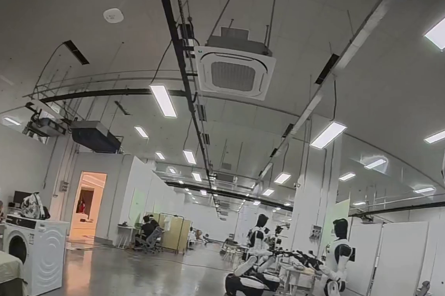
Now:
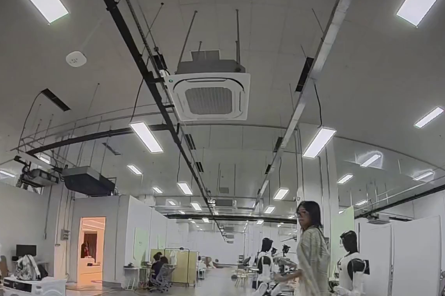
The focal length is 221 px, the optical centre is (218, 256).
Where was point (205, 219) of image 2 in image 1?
[203, 192]
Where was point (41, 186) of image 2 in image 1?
[46, 136]
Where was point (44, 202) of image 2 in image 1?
[47, 152]
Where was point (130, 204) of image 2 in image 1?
[134, 164]
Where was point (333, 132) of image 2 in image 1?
[343, 128]
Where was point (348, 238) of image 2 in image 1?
[340, 224]
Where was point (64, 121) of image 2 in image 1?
[80, 74]
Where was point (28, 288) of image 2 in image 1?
[32, 225]
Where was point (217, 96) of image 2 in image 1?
[241, 73]
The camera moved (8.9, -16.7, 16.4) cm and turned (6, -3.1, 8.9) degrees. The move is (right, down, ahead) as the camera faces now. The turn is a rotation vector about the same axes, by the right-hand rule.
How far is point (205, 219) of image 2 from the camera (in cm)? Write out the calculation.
Match in image 1: (203, 192)
Lens distortion: small
With the camera's turn undone = (203, 192) rotated by (-6, 3.1, -8.9) degrees = (207, 219)
Shift in x = 207 - 205 = 2 px, too small to triangulate
Estimated depth ≈ 855.6 cm
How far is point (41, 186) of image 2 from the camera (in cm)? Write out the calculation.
Match in image 1: (46, 136)
Lens distortion: too large to triangulate
Estimated depth ≈ 585.1 cm
